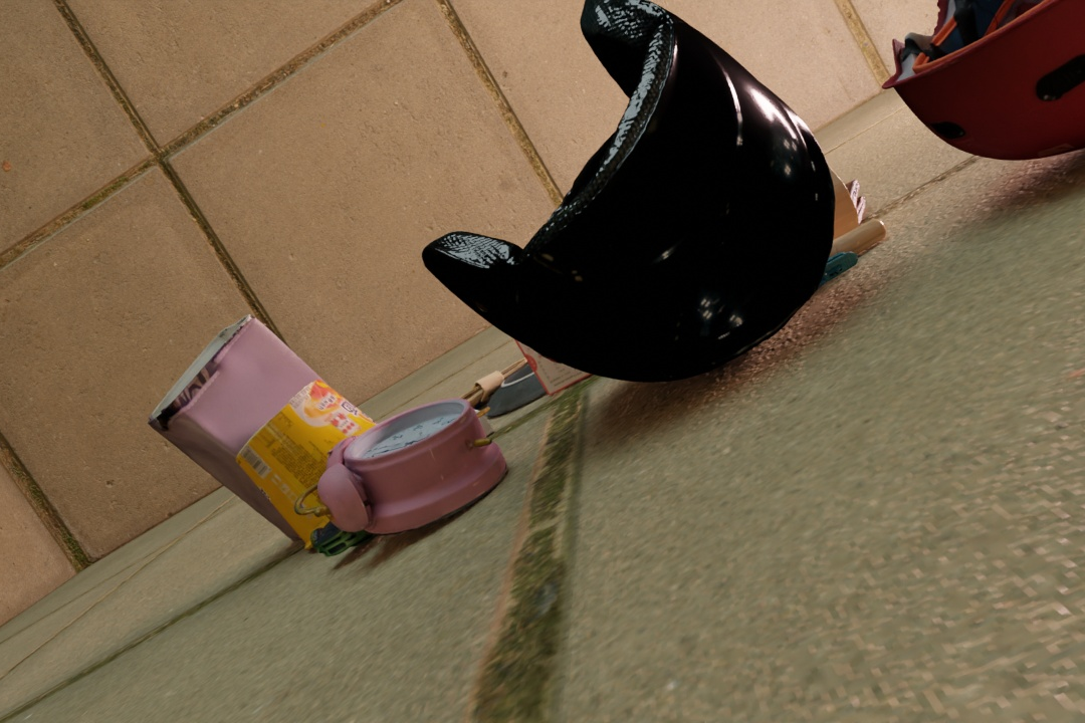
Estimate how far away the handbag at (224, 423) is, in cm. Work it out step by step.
Edges: (149, 418), (300, 540)
True size ≈ 20.2 cm
Size in the image = √((300 − 149)² + (540 − 418)²) = 194 px
Focal length ≈ 920 px
Distance = focal length × true size / size in the image = 920 × 20.2 / 194 = 95.8 cm
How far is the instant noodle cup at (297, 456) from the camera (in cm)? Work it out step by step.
Edges: (272, 417), (366, 537)
True size ≈ 14.4 cm
Size in the image = √((366 − 272)² + (537 − 417)²) = 152 px
Distance = focal length × true size / size in the image = 920 × 14.4 / 152 = 87.2 cm
